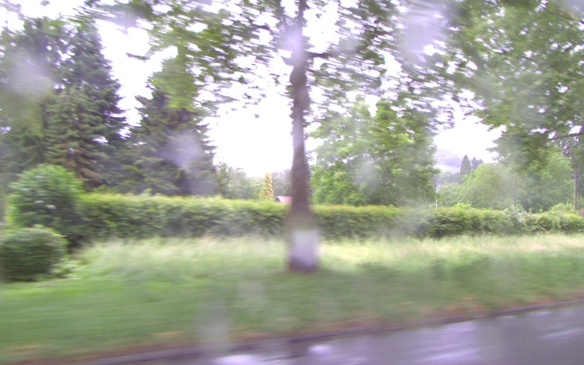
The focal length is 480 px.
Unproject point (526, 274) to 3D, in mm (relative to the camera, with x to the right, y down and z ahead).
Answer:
(4973, 1876, 10061)

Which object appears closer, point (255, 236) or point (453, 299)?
point (453, 299)

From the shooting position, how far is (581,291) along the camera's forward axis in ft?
29.5

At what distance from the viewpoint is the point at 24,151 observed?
132ft

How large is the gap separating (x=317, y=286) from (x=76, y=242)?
1794 cm

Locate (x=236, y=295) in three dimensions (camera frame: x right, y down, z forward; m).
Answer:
(-0.82, 1.61, 7.00)

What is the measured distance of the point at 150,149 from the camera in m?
40.1

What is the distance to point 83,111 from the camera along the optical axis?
38.0 m

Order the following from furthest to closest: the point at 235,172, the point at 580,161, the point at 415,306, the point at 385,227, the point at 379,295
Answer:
the point at 235,172, the point at 385,227, the point at 580,161, the point at 379,295, the point at 415,306

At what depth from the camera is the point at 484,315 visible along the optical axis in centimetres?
736

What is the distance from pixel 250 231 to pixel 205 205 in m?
2.67

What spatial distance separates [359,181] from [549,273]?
69.0ft

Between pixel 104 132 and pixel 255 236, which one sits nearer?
pixel 255 236

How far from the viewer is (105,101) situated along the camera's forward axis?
4108 cm

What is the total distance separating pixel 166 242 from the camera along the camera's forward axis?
19184 millimetres

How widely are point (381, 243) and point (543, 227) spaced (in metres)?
25.8

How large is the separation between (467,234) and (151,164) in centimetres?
3040

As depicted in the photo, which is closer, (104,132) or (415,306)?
(415,306)

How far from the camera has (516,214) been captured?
1500 inches

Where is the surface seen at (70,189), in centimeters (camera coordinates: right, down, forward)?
(-968, 30, 2110)

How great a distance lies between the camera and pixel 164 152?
1685 inches

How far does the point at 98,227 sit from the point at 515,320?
1846cm

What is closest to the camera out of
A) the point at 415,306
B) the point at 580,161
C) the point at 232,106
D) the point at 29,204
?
the point at 415,306
